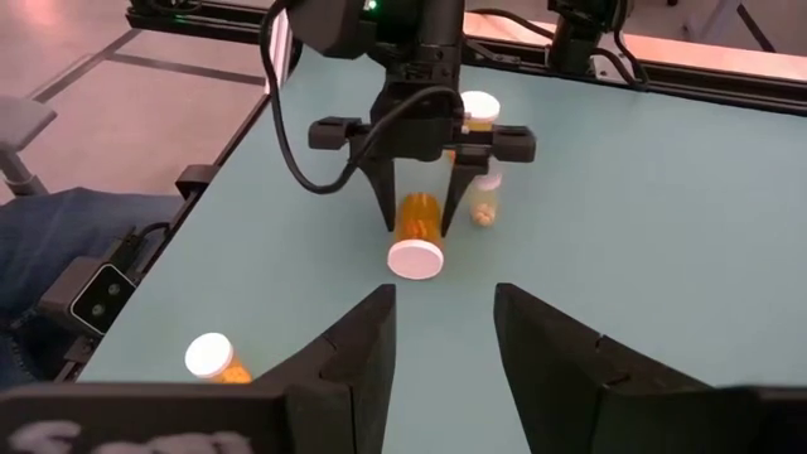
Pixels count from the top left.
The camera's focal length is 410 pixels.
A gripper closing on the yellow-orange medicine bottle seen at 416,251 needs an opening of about 3.7 centimetres.
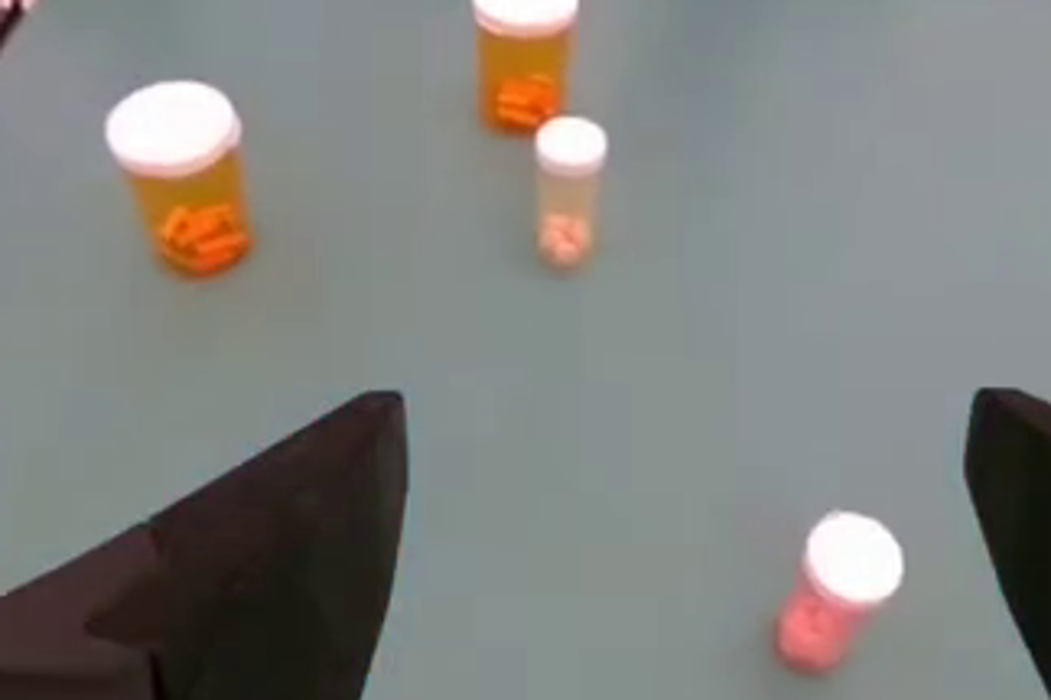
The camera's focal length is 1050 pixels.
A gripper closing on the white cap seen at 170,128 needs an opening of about 4.7 centimetres.
